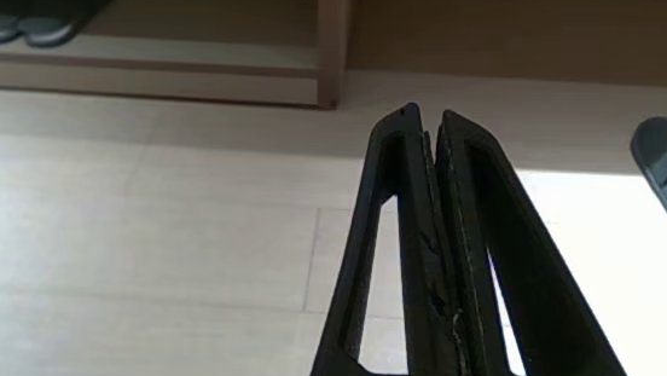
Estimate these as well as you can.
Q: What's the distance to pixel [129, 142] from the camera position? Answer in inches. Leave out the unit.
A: 49.6
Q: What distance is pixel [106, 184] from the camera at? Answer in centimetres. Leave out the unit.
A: 117.9
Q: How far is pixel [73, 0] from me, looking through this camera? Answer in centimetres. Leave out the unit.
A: 140.5
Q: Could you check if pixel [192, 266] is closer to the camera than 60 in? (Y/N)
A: Y
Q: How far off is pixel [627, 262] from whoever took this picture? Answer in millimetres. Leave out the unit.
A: 1055
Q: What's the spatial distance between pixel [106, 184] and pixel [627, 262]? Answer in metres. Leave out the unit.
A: 0.759
